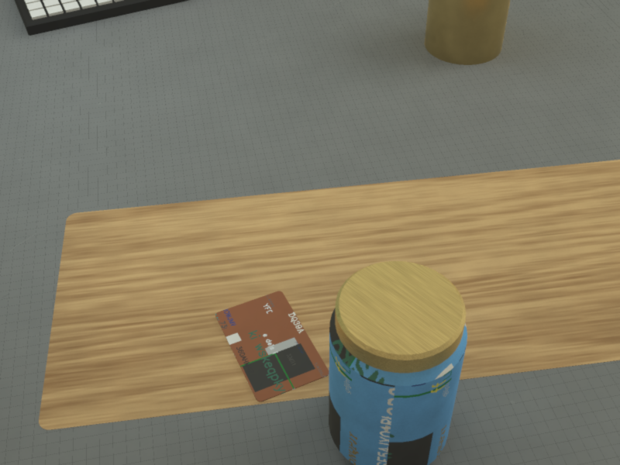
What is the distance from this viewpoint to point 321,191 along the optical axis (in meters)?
0.670

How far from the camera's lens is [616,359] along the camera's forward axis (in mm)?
536

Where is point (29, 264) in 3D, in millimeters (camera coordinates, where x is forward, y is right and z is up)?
(610, -223, -25)

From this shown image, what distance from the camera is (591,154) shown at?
0.702 meters

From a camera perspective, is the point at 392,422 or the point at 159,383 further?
the point at 159,383

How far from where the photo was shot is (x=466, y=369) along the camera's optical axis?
532mm

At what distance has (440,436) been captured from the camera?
0.460m

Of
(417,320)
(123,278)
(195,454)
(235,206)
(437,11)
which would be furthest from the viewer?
(437,11)

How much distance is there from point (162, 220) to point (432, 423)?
0.307 metres

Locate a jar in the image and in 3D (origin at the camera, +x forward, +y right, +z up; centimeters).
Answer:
(394,363), at (39.6, 4.4, -6.8)

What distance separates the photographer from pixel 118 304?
57.9cm

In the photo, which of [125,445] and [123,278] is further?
[123,278]

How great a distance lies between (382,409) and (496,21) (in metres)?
0.506

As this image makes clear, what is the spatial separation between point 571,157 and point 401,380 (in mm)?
381

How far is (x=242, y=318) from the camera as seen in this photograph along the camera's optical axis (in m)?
0.566

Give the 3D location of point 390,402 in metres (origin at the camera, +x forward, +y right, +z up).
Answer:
(0.415, 0.044, -0.092)

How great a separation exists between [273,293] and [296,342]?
0.166ft

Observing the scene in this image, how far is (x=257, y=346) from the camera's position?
21.53 inches
